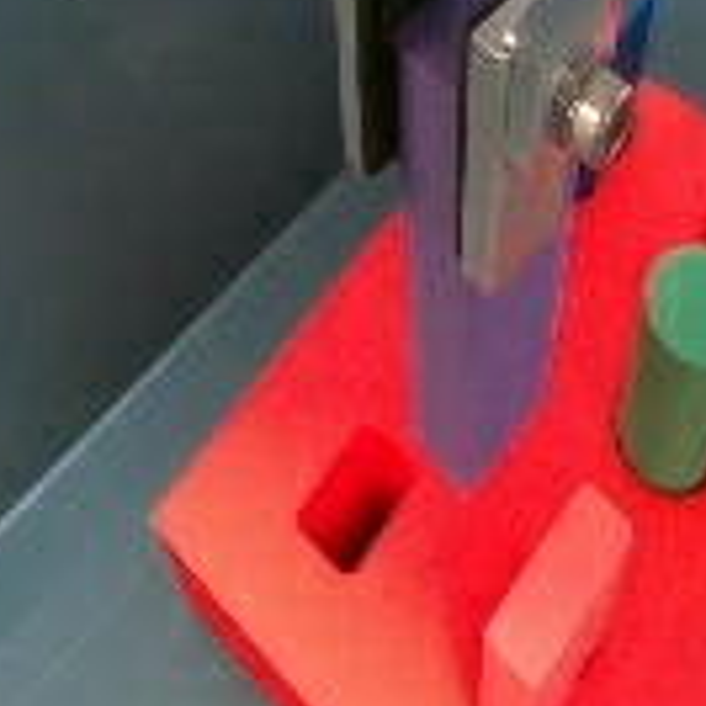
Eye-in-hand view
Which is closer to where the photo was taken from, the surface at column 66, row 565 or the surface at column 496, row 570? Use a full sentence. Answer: In this photo, of the surface at column 66, row 565 and the surface at column 496, row 570, the one closer to the camera is the surface at column 496, row 570.
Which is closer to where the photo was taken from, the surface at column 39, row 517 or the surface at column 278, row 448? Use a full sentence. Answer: In this photo, of the surface at column 39, row 517 and the surface at column 278, row 448, the one closer to the camera is the surface at column 278, row 448.
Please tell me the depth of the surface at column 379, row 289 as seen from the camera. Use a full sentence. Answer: Along the camera's viewing axis, the surface at column 379, row 289 is 298 millimetres out.
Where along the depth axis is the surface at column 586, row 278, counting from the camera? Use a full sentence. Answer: Seen from the camera, the surface at column 586, row 278 lies at a depth of 291 millimetres.
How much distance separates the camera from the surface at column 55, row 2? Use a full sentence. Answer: The distance from the camera to the surface at column 55, row 2 comes out to 287 millimetres.
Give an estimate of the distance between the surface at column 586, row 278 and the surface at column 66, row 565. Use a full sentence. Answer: The vector from the surface at column 586, row 278 to the surface at column 66, row 565 has a length of 208 millimetres.
